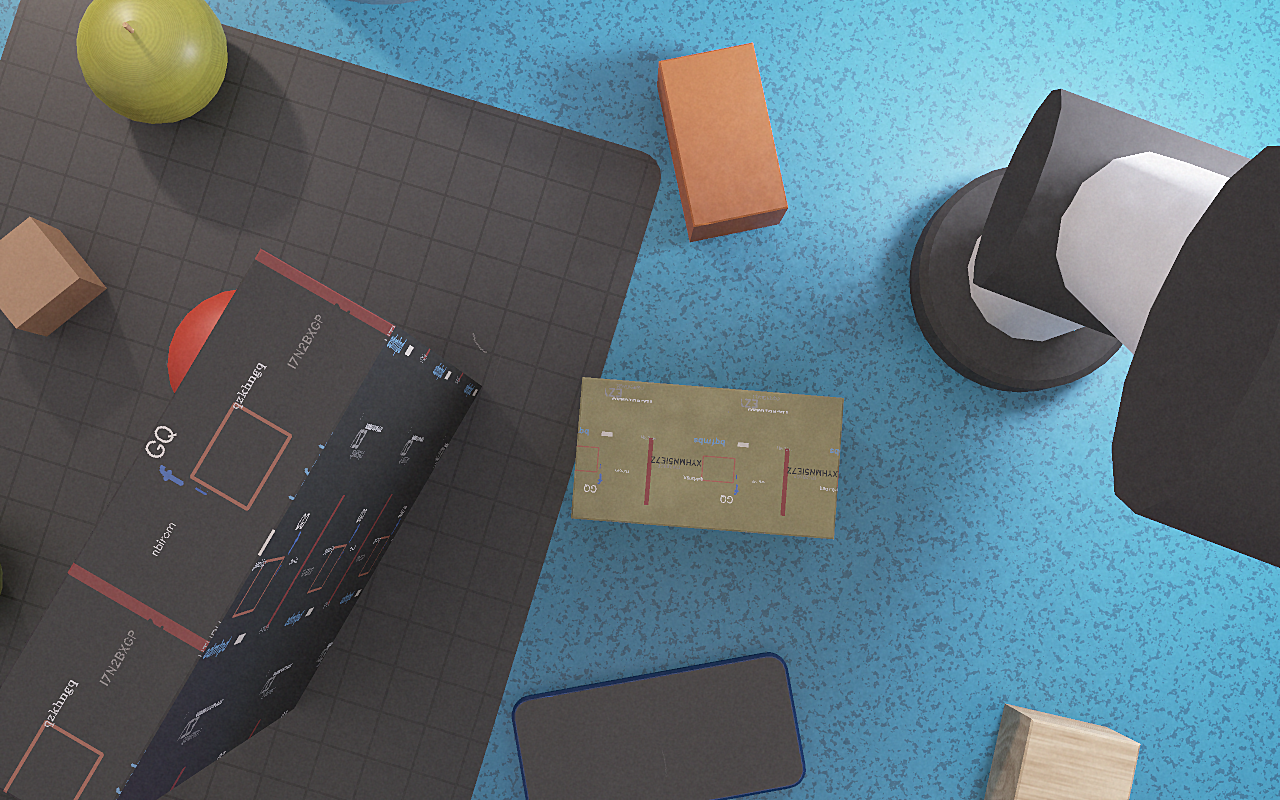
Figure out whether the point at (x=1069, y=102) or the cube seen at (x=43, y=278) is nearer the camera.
The point at (x=1069, y=102)
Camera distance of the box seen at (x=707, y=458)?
~720 mm
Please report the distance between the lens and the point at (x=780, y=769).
~785 mm
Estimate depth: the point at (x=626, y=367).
~805 mm
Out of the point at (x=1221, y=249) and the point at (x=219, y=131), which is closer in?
The point at (x=1221, y=249)
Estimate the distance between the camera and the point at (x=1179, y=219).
~457 mm
